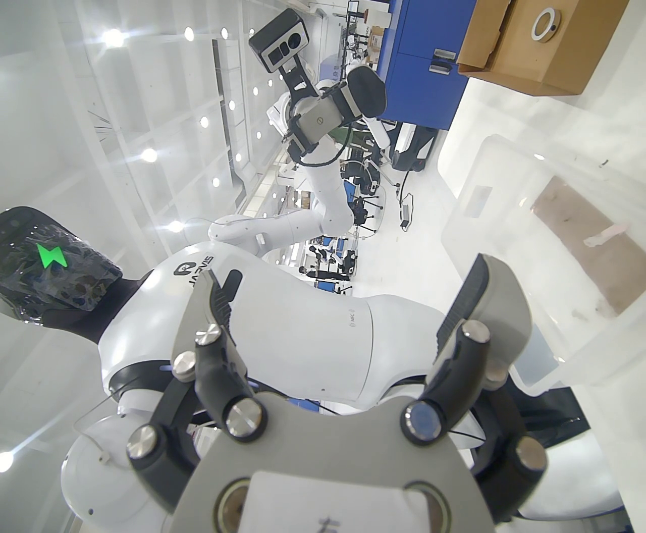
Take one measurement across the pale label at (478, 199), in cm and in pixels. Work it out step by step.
True size ~ 5.9 cm
Edge pixels: (470, 217), (484, 186)
Size in the image = sqrt((484 - 470)**2 + (217 - 186)**2) = 34 px
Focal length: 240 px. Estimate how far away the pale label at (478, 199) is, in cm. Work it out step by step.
Depth = focal length * true size / size in the image = 240 * 5.9 / 34 = 41.6 cm
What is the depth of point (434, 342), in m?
0.472
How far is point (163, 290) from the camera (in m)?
0.375
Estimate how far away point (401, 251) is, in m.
2.654
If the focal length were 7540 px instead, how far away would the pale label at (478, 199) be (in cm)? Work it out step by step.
Depth = focal length * true size / size in the image = 7540 * 5.9 / 34 = 1308.4 cm
